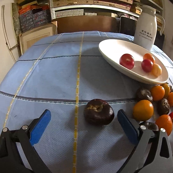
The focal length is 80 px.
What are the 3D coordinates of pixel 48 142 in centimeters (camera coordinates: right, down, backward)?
(-5.8, 8.6, -9.5)

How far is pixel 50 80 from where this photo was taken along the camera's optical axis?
18.2 cm

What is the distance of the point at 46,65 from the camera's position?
22.4 cm

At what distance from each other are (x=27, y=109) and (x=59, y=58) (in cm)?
18.8

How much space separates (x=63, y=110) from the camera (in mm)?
135

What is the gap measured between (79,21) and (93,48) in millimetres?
930

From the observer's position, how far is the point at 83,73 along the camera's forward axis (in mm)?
198

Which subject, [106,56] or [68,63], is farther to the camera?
[68,63]

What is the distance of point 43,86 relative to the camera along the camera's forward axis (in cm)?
16.9

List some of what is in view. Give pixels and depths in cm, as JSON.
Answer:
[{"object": "single dark brown fruit", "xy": [98, 112], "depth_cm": 11.1}]

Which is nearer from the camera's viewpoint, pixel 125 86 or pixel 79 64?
pixel 125 86

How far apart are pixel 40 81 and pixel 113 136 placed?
194 millimetres

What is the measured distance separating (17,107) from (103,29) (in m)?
1.244

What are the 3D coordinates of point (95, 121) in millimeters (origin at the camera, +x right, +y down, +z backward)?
(13, 49, -107)

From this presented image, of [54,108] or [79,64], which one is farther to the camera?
[79,64]

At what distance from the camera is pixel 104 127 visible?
115mm

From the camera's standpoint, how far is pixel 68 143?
0.098 meters

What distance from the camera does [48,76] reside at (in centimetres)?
19.1
